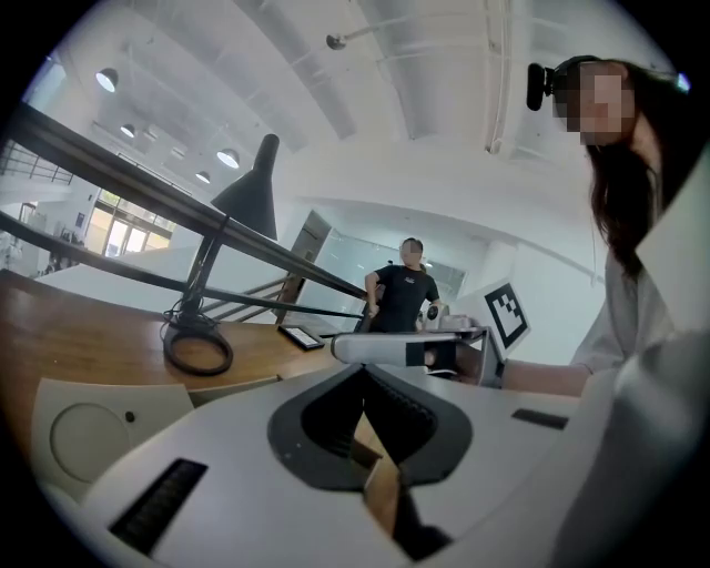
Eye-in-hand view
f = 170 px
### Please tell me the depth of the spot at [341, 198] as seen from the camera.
7.9 feet

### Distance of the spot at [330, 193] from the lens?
8.3 feet

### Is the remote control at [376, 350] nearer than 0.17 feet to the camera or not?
No

